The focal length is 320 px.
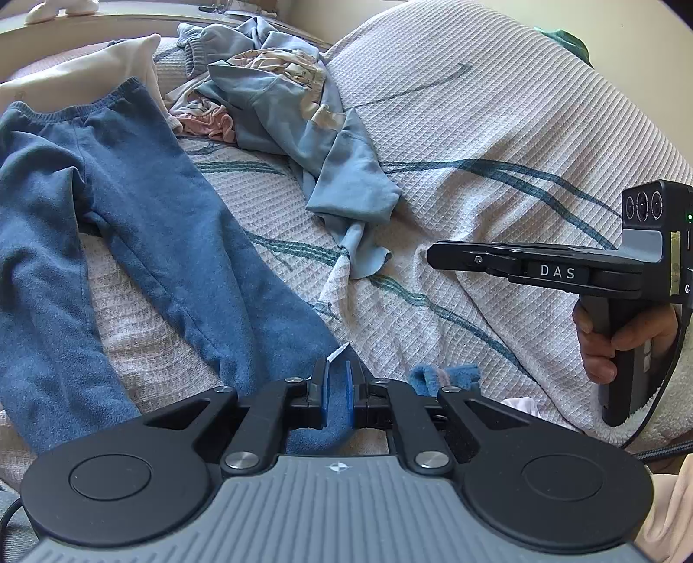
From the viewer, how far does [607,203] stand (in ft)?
1.115

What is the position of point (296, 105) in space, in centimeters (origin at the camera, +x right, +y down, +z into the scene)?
(-6.1, -28.0, 43.2)

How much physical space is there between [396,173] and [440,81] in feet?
0.635

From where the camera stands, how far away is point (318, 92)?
0.472 metres

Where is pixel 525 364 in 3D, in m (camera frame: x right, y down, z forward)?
(0.256, 0.100, 0.378)

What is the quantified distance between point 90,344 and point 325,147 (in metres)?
0.392

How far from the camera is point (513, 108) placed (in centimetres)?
38.7

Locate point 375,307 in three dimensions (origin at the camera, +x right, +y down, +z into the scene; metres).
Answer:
(0.041, 0.019, 0.347)

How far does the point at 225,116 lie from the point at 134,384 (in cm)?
38.0

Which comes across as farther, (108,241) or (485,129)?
(485,129)

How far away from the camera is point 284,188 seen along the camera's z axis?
41.2 centimetres

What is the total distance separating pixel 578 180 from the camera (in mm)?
358

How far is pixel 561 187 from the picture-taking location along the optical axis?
36.4cm

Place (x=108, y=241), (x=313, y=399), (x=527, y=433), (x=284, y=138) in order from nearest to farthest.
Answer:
(x=527, y=433) → (x=313, y=399) → (x=108, y=241) → (x=284, y=138)

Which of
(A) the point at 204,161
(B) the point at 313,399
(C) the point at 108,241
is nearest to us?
(B) the point at 313,399

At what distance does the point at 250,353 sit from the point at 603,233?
480mm

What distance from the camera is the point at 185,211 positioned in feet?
0.922

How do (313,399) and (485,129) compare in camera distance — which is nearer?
(313,399)

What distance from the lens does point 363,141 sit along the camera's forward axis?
1.460ft

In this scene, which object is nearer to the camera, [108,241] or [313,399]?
[313,399]

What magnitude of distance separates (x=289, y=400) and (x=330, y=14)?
1.259 metres

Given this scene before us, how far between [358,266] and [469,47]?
453 millimetres

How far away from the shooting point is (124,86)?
28.6cm
